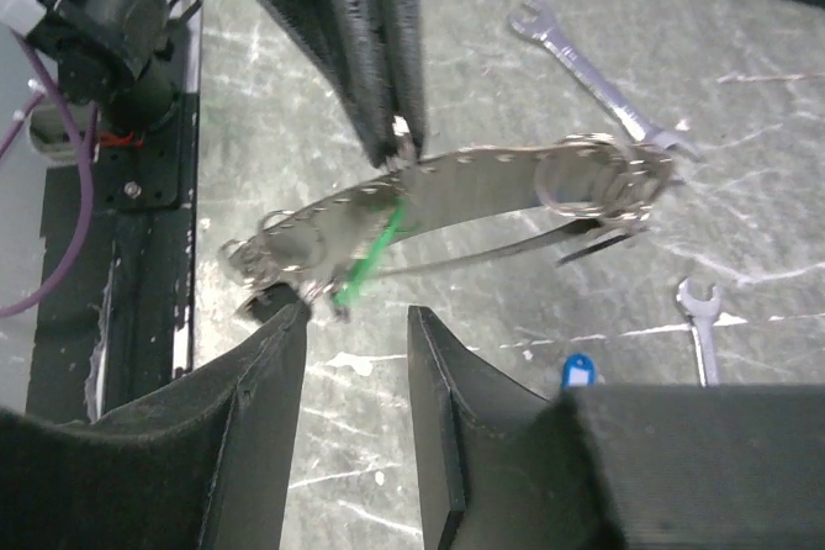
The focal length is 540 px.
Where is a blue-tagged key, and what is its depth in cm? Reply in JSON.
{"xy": [577, 368], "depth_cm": 40.1}
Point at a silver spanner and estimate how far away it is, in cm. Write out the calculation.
Pixel: (537, 28)
Endpoints: (529, 16), (668, 148)
Span in pixels = √((668 − 529)² + (148 − 16)²) = 192 px
Physical span ≈ 18.2 cm
Depth = focal length × physical span ÷ span in pixels = 540 × 18.2 ÷ 192 = 51.2 cm
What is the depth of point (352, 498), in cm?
37.4
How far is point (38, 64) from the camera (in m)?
0.376
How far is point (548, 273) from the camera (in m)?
0.431
